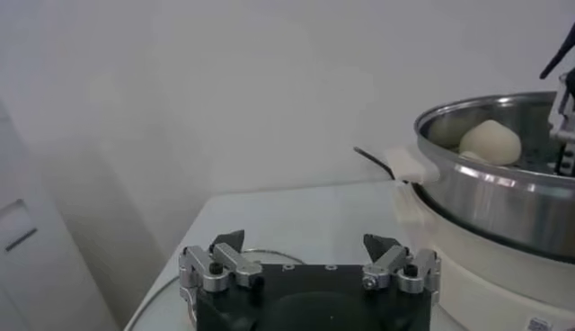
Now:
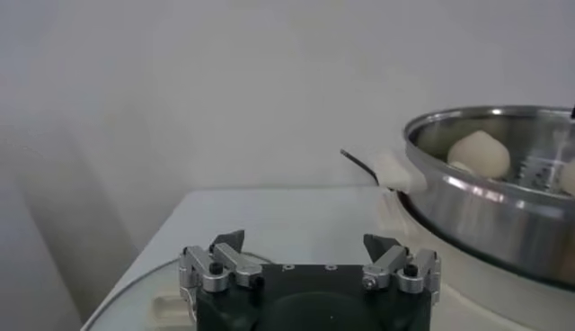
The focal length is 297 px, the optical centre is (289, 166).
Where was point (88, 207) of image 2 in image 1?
[115, 217]
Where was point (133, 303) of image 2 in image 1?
[168, 304]
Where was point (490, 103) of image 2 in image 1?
[498, 93]
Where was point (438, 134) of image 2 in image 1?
[449, 126]
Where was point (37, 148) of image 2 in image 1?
[65, 165]
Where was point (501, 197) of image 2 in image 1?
[513, 182]
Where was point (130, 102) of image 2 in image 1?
[149, 116]
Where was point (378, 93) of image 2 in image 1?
[387, 90]
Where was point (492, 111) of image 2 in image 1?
[500, 100]
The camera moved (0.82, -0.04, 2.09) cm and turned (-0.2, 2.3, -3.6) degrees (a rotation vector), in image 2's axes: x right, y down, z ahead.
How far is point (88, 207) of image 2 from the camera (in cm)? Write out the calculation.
Same point in image 1: (115, 217)
Lens distortion: small
With the camera's turn undone = (115, 217) rotated by (0.2, -2.3, 3.6) degrees = (96, 206)
Parallax in x = 96 − 88 = 8 px, too small to triangulate
Depth by eye ≈ 76.3 cm
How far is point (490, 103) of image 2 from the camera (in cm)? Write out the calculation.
Same point in image 1: (498, 93)
Lens distortion: small
With the camera's turn undone = (498, 93) rotated by (0.2, -2.3, 3.6) degrees = (485, 106)
Parallax in x = 485 − 490 = -5 px, too small to triangulate
Depth by eye ≈ 60.9 cm
